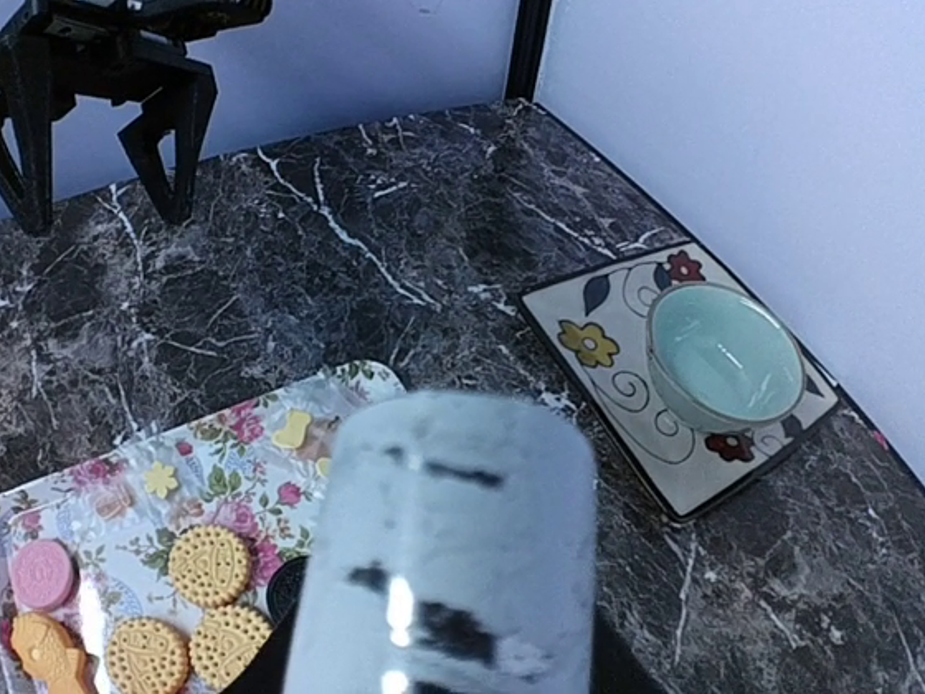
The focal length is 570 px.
which way to slide the floral tray at pixel 243,478 so it lines up with the gripper, left or right in the photo?
Answer:
Right.
Which side of the round cookie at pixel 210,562 are the gripper jaws on in the image, right or left?
Answer:
Right.
